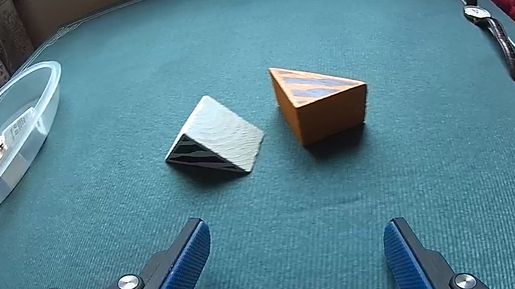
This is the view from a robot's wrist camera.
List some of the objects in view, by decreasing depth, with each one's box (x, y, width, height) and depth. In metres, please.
white triangular block: [166, 95, 98, 78]; 0.150 m
orange triangular block: [269, 68, 97, 77]; 0.147 m

